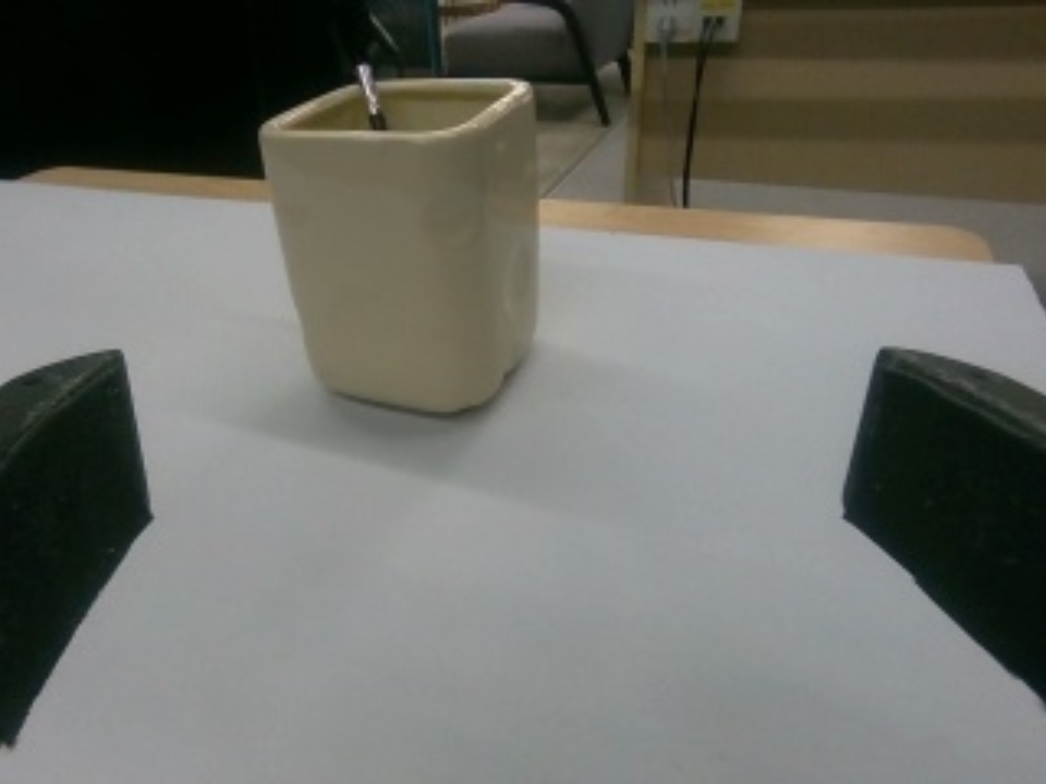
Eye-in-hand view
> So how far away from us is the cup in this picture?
approximately 23.1cm
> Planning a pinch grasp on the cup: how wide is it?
approximately 9.7cm
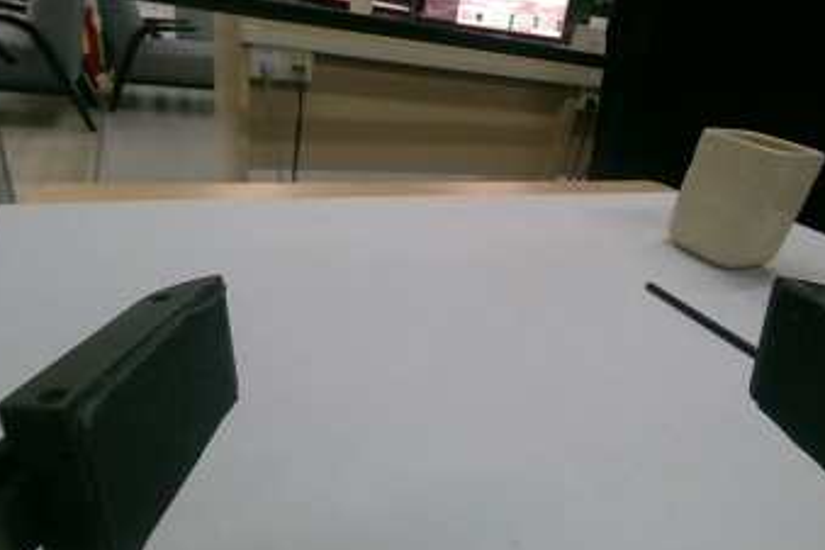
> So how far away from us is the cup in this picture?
approximately 43.8cm
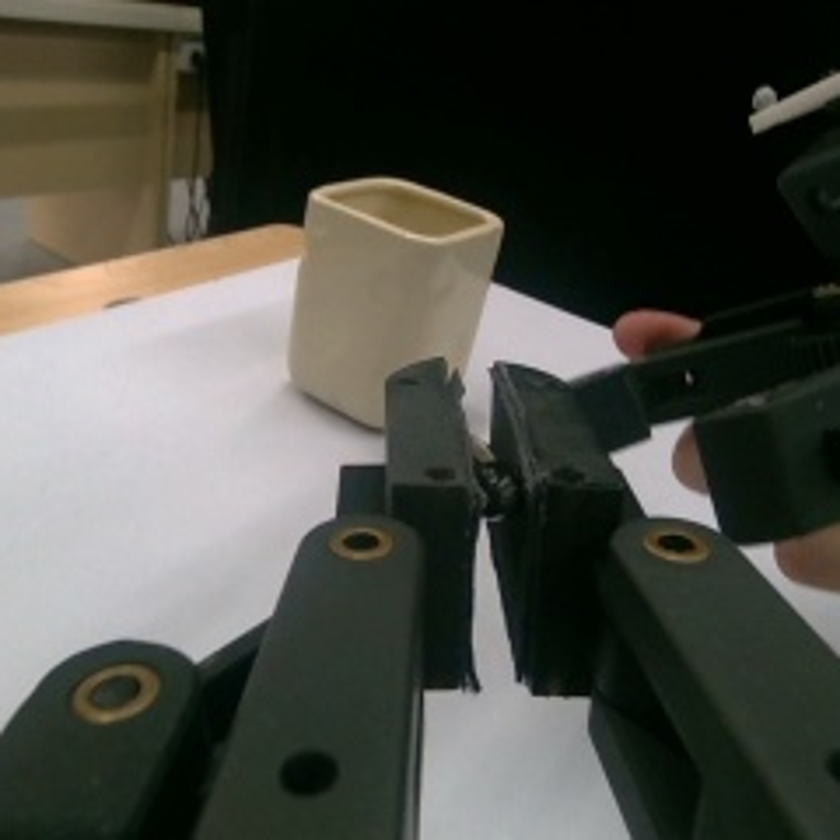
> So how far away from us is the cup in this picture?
approximately 35.4cm
